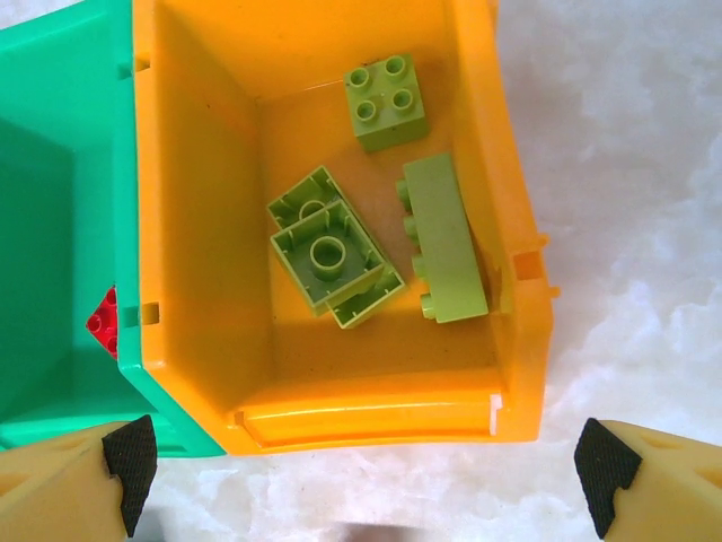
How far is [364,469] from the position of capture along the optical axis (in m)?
0.20

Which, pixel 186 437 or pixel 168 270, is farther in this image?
pixel 186 437

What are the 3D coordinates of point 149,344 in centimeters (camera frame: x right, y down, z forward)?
(-6.7, 2.2, 14.0)

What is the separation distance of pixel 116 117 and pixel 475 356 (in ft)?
0.55

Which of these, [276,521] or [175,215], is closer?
[175,215]

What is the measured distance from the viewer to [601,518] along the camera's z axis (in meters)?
0.09

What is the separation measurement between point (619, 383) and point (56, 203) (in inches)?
11.57

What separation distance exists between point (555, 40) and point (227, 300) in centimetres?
18.4

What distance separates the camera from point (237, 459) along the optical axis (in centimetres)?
21.4

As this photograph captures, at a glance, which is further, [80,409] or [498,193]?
[80,409]

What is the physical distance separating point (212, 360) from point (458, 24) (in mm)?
137

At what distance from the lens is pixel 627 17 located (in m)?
0.19

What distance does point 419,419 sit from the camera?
6.18 inches

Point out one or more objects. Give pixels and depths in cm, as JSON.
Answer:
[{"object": "orange bin", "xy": [340, 419], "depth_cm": 16.1}]

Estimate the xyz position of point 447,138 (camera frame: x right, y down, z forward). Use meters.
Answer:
(0.039, -0.063, 0.203)

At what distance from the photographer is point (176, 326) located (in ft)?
0.47

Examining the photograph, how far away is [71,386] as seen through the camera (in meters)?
0.24

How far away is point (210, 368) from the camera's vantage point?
15.8cm
